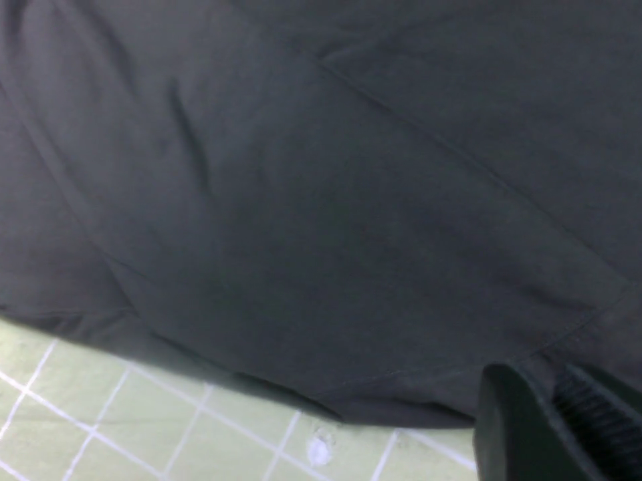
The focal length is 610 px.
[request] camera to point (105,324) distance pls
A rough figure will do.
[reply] The depth is 35 cm.
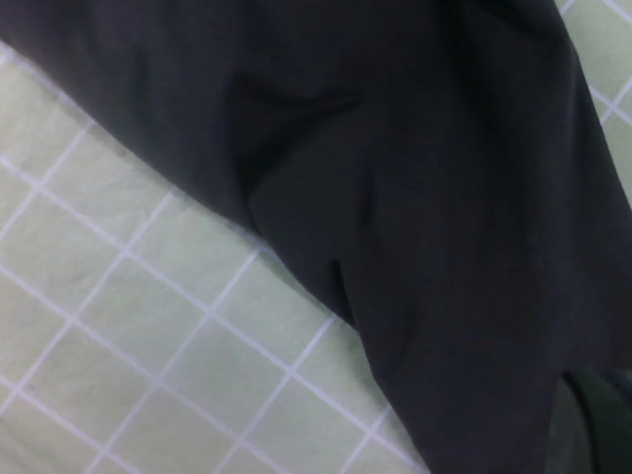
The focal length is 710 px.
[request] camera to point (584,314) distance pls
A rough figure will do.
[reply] The depth is 32 cm.
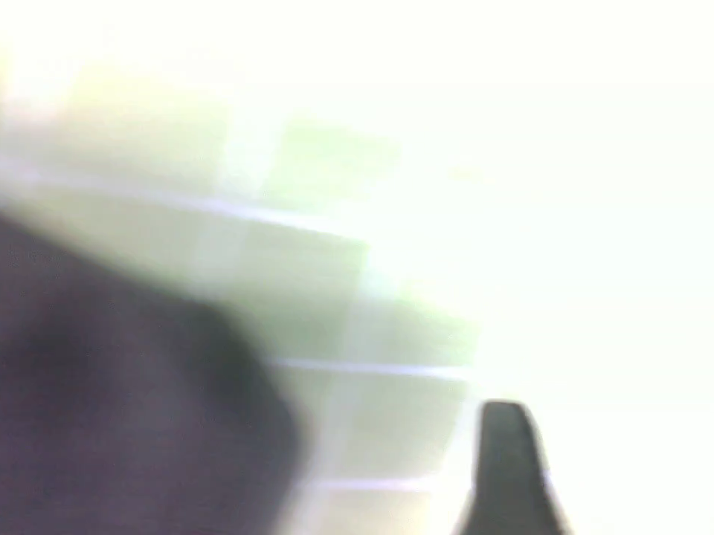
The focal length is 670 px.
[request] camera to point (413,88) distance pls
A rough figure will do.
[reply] The depth is 17 cm.
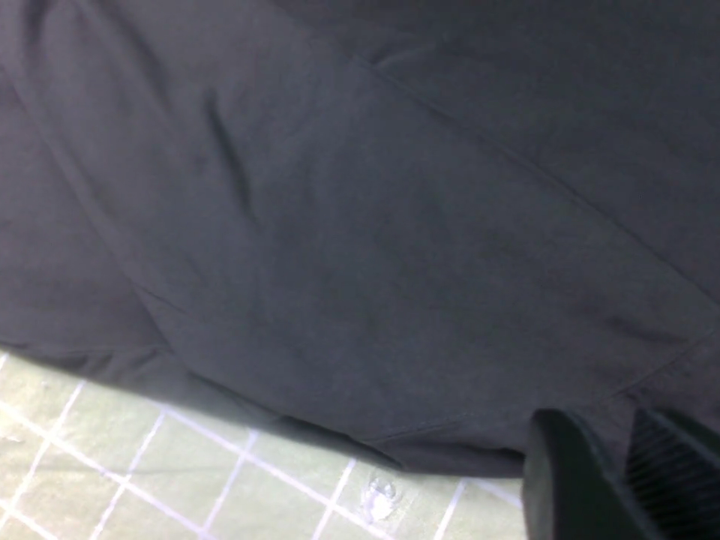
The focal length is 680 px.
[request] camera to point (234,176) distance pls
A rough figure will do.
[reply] The depth is 37 cm.
